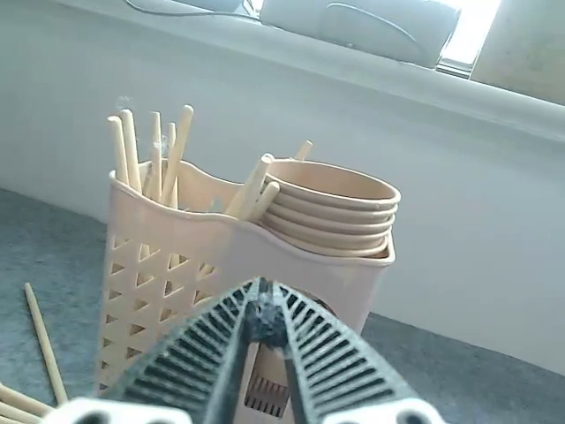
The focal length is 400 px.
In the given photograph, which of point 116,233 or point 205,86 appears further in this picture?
point 205,86

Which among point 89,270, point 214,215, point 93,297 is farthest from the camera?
point 89,270

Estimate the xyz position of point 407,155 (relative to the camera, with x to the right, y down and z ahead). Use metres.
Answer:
(0.124, -0.062, 0.429)

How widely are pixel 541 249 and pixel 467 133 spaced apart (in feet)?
0.48

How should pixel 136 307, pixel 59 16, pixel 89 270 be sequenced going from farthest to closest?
1. pixel 59 16
2. pixel 89 270
3. pixel 136 307

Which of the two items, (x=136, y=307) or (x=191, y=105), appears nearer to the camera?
(x=136, y=307)

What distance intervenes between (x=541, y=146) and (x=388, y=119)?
0.15 m

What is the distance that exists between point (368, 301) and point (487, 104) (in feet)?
0.94

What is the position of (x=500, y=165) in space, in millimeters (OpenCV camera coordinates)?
(214, -48, 410)

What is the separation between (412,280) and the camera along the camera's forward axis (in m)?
0.46

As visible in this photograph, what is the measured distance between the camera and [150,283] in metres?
0.20

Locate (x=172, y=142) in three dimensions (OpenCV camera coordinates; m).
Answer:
(-0.072, -0.042, 0.239)

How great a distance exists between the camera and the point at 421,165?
0.43m

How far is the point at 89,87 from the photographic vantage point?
1.625 feet

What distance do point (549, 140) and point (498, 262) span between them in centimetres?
13.5

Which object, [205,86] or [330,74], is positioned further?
[205,86]

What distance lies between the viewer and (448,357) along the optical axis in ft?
1.39

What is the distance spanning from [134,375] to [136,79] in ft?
1.53

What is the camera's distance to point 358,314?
18.8 centimetres

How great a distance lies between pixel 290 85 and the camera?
0.44 m

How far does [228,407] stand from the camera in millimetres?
87

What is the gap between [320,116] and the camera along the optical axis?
0.44 meters
